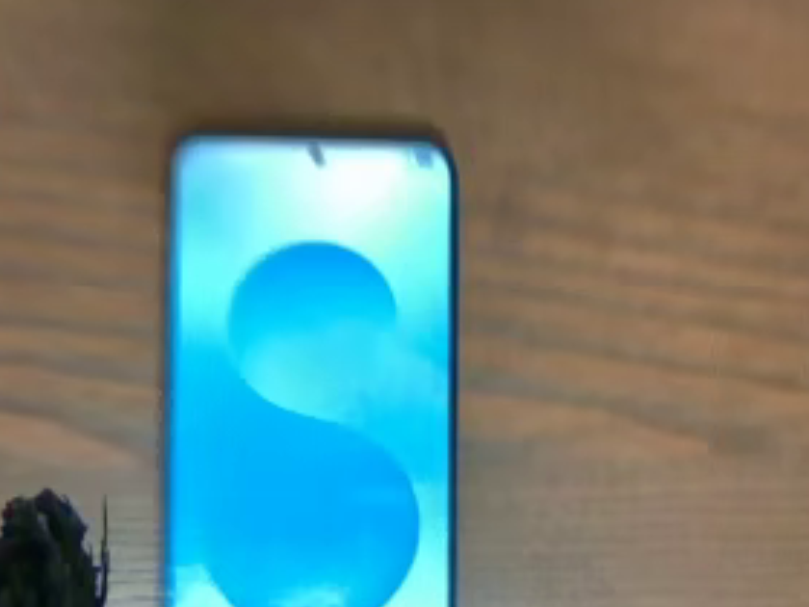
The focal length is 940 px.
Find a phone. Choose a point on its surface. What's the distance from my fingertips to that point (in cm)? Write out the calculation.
Where the fingertips would meet: at (520, 585), depth ~ 9.5 cm
Phone: at (313, 218), depth ~ 24.4 cm
Forward = object depth - fingertip depth = 24.4 - 9.5 = 14.9 cm
Right of the fingertips ~ -5.5 cm
Down from the fingertips ~ -4.3 cm
Distance = sqrt(forward**2 + right**2 + down**2) = sqrt(14.9**2 + (-5.5)**2 + (-4.3)**2) = 16.5 cm
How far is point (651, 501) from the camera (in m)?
0.27
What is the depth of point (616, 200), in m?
0.27
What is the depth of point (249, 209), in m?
0.24
